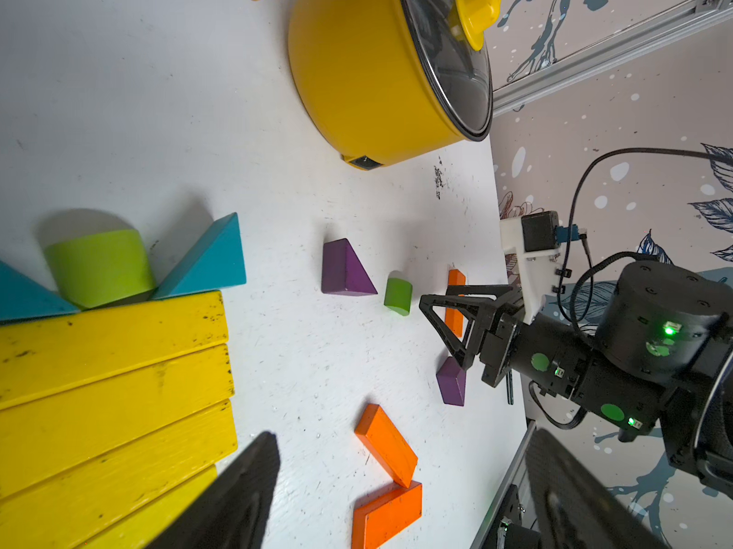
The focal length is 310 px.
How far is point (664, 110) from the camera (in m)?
0.575
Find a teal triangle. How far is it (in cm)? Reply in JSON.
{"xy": [210, 269], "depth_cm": 16.7}
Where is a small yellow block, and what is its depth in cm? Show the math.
Position in the image: (57, 513)
Edges: (97, 456), (123, 518)
Size in pixels = sqrt((123 - 97)^2 + (518 - 456)^2) = 67 px
Physical size: about 2.9 cm
Distance = focal length * physical size / size in pixels = 310 * 2.9 / 67 = 13.4 cm
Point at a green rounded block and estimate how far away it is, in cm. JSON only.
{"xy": [100, 266], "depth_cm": 14.1}
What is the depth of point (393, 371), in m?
0.332
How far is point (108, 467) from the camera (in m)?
0.137
